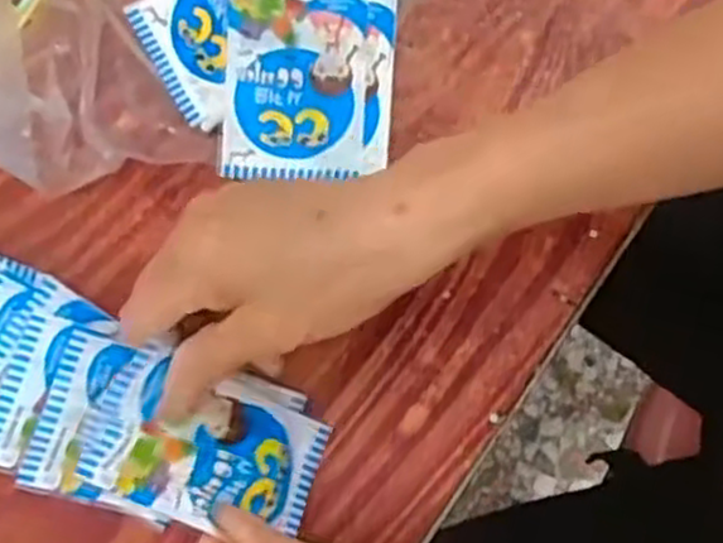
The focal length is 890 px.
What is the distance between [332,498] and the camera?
400mm

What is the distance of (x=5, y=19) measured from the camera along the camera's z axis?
307mm

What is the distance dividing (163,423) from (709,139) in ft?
0.78

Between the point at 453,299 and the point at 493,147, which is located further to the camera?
the point at 453,299

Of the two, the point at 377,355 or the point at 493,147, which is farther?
the point at 377,355

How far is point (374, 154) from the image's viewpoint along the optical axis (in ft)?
1.39

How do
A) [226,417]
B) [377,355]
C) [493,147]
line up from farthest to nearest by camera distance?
[377,355] > [226,417] > [493,147]

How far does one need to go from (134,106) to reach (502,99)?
18.1cm

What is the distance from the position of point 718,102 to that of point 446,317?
0.16m

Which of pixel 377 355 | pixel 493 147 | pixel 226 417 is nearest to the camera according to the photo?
pixel 493 147

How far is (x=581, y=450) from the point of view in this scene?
100.7cm

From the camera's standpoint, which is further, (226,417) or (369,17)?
(369,17)

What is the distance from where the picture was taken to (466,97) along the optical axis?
43.6cm

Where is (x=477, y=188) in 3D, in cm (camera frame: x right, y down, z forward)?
(4.3, -3.0, 32.6)

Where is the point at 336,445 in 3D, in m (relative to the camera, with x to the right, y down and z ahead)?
(-0.011, 0.078, 0.406)

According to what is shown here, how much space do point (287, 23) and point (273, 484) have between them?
0.21m

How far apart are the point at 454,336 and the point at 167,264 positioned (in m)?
0.15

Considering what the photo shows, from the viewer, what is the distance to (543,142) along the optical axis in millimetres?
324

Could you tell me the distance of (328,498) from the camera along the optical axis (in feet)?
1.31

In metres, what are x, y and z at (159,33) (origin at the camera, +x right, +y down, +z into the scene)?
(-0.098, -0.116, 0.441)

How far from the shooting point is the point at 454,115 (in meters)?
0.43

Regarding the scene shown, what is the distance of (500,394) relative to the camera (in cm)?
40.3

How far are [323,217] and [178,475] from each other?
0.381 feet
